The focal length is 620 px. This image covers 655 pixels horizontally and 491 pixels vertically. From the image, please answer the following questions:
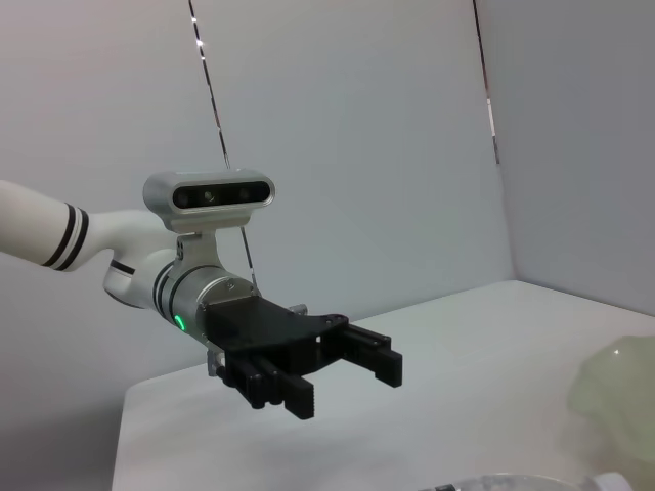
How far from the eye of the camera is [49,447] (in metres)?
0.841

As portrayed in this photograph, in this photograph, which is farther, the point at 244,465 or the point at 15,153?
the point at 15,153

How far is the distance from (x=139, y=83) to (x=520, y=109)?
1.675 feet

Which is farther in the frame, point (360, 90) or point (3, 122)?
point (360, 90)

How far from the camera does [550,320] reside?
775 mm

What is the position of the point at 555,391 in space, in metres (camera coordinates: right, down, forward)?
(0.206, 0.135, 0.583)

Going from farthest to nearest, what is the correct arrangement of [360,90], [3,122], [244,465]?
1. [360,90]
2. [3,122]
3. [244,465]

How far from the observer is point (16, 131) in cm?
77.6

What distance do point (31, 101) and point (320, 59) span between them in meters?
0.375

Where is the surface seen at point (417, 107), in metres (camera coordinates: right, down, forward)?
(0.120, -0.203, 0.904)

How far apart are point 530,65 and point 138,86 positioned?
0.508m

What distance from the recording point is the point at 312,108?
0.866m

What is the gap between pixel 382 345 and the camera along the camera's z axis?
0.407 meters

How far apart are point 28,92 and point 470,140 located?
1.986 feet

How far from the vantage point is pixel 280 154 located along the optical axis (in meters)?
0.865

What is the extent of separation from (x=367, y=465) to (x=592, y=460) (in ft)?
0.563

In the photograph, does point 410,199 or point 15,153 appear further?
point 410,199

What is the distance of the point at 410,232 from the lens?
0.939 metres

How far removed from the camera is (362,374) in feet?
2.348

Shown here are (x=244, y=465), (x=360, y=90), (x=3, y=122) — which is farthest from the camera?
(x=360, y=90)

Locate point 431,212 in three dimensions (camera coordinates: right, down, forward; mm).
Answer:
(147, -53, 942)

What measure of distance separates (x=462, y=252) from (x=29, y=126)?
0.628m

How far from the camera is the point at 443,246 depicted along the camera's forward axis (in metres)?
0.957
